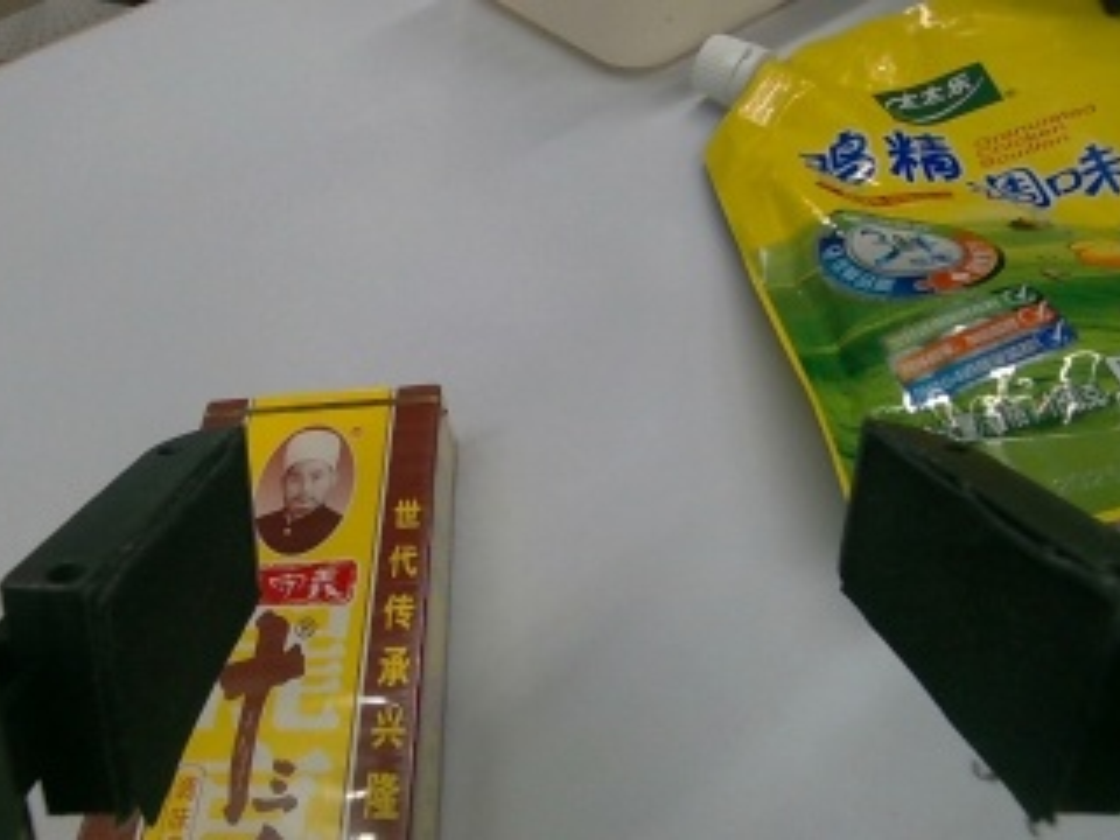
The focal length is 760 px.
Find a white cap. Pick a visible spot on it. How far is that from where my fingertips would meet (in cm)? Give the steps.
Where the fingertips would meet: pixel (534, 470), depth ~ 11.4 cm
White cap: pixel (729, 61), depth ~ 25.3 cm
Ahead = object depth - fingertip depth = 25.3 - 11.4 = 13.9 cm
Right of the fingertips ~ 7.7 cm
Down from the fingertips ~ -12.8 cm
Total distance = sqrt(ahead**2 + right**2 + down**2) = sqrt(13.9**2 + 7.7**2 + (-12.8)**2) = 20.4 cm
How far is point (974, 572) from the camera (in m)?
0.074
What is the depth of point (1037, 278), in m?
0.167
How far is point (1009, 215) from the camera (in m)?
0.197
